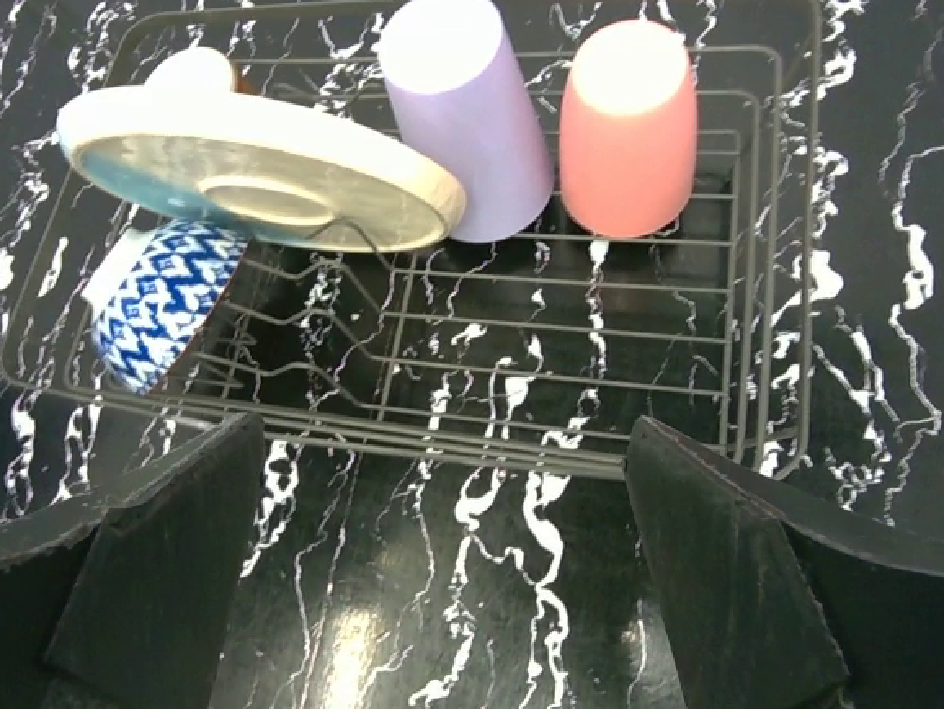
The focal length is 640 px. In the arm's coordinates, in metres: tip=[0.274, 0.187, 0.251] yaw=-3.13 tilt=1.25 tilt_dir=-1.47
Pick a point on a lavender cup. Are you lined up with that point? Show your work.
Lavender cup: at (463, 108)
Where the gripper would land if it went straight down: (549, 527)
Error right in the image ≈ -0.014 m
Error up in the image ≈ 0.176 m
Image right, in the arm's axes = (cos(yaw), sin(yaw)) = (cos(-3.13), sin(-3.13)) = (-1.000, -0.012)
Image up, in the arm's axes = (-sin(yaw), cos(yaw)) = (0.012, -1.000)
Move = error right · image right + error up · image up = -0.014 · (-1.000, -0.012) + 0.176 · (0.012, -1.000) = (0.016, -0.176) m
New position = tip + move = (0.274, 0.187) + (0.016, -0.176) = (0.290, 0.011) m
Length of the move = √(0.016² + (-0.176)²) = 0.177 m
Lined up (within 0.02 m)? 0.177 ≥ 0.02, so no
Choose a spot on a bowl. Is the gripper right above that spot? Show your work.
Bowl: at (157, 285)
Where the gripper would land if it went straight down: (549, 527)
Error right in the image ≈ -0.184 m
Error up in the image ≈ 0.115 m
Image right, in the arm's axes = (cos(yaw), sin(yaw)) = (cos(-3.13), sin(-3.13)) = (-1.000, -0.012)
Image up, in the arm's axes = (-sin(yaw), cos(yaw)) = (0.012, -1.000)
Move = error right · image right + error up · image up = -0.184 · (-1.000, -0.012) + 0.115 · (0.012, -1.000) = (0.185, -0.113) m
New position = tip + move = (0.274, 0.187) + (0.185, -0.113) = (0.459, 0.074) m
Length of the move = √(0.185² + (-0.113)²) = 0.217 m
Lined up (within 0.02 m)? 0.217 ≥ 0.02, so no
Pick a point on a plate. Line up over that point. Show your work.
Plate: at (278, 170)
Where the gripper would land if it went straight down: (549, 527)
Error right in the image ≈ -0.096 m
Error up in the image ≈ 0.144 m
Image right, in the arm's axes = (cos(yaw), sin(yaw)) = (cos(-3.13), sin(-3.13)) = (-1.000, -0.012)
Image up, in the arm's axes = (-sin(yaw), cos(yaw)) = (0.012, -1.000)
Move = error right · image right + error up · image up = -0.096 · (-1.000, -0.012) + 0.144 · (0.012, -1.000) = (0.098, -0.143) m
New position = tip + move = (0.274, 0.187) + (0.098, -0.143) = (0.372, 0.044) m
Length of the move = √(0.098² + (-0.143)²) = 0.173 m
Lined up before moving (within 0.02 m)? 0.173 ≥ 0.02, so no
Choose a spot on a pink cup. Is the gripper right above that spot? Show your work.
Pink cup: at (629, 103)
Where the gripper would land if it went straight down: (549, 527)
Error right in the image ≈ 0.061 m
Error up in the image ≈ 0.170 m
Image right, in the arm's axes = (cos(yaw), sin(yaw)) = (cos(-3.13), sin(-3.13)) = (-1.000, -0.012)
Image up, in the arm's axes = (-sin(yaw), cos(yaw)) = (0.012, -1.000)
Move = error right · image right + error up · image up = 0.061 · (-1.000, -0.012) + 0.170 · (0.012, -1.000) = (-0.059, -0.171) m
New position = tip + move = (0.274, 0.187) + (-0.059, -0.171) = (0.215, 0.016) m
Length of the move = √((-0.059)² + (-0.171)²) = 0.181 m
Lined up (within 0.02 m)? 0.181 ≥ 0.02, so no
